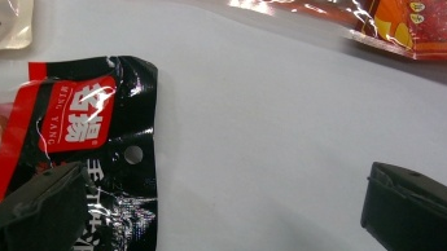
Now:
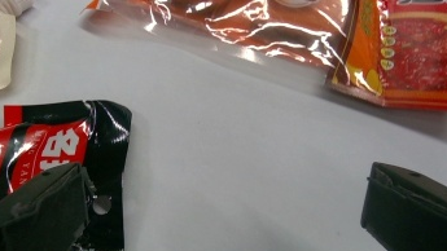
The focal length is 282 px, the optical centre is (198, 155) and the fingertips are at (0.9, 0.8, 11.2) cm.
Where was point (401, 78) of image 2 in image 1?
[432, 31]
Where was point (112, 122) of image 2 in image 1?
[137, 78]
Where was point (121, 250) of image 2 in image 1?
[154, 197]
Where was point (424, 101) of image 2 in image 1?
out of view
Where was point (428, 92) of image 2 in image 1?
out of view
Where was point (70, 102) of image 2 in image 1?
[95, 58]
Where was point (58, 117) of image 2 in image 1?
[84, 72]
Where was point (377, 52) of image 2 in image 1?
[406, 6]
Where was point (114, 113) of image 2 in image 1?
[139, 69]
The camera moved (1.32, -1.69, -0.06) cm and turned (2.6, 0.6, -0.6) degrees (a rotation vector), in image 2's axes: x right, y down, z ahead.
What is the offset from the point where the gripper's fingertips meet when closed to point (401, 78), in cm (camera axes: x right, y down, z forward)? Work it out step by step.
Same point in image 1: (432, 31)
Lens distortion: small
With the camera's turn undone = (432, 31) rotated by (-2.6, -0.6, 0.6) degrees = (424, 49)
Disparity in y = 49 − 78 = -29 px
Pixels from centre = 49 − 155 = -106 px
Depth = (focal length × move down − pixels from centre × move ahead) ÷ disparity = (282 × (-1.69) − (-106) × (-0.06)) ÷ (-29) = (-476.58 − 6.36) ÷ (-29) = -482.94 ÷ (-29) = 16.7 cm
Right of the camera ≈ 12.1 cm
Down from the camera ≈ -4.7 cm
From the fingertips = (right, down, depth) − fingertips = (12.1, -4.7, 16.7) − (0.9, 0.8, 11.2) = (11.2, -5.5, 5.5) cm
Between the fingers? no
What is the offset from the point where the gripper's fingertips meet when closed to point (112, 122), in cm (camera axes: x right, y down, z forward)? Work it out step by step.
Same point in image 1: (137, 78)
Lens distortion: small
With the camera's turn undone = (137, 78) rotated by (-2.6, -0.6, 0.6) degrees = (135, 91)
Disparity in y = 91 − 122 = -31 px
Pixels from centre = 91 − 155 = -64 px
Depth = (focal length × move down − pixels from centre × move ahead) ÷ disparity = (282 × (-1.69) − (-64) × (-0.06)) ÷ (-31) = (-476.58 − 3.84) ÷ (-31) = -480.42 ÷ (-31) = 15.5 cm
Right of the camera = (x − centre x) × depth ÷ focal length = (112 − 198) × 15.5 ÷ 282 = -4.7 cm
Down from the camera = (y − centre y) × depth ÷ focal length = (122 − 155) × 15.5 ÷ 282 = -1.8 cm
From the fingertips = (right, down, depth) − fingertips = (-4.7, -1.8, 15.5) − (0.9, 0.8, 11.2) = (-5.6, -2.6, 4.3) cm
Between the fingers? no
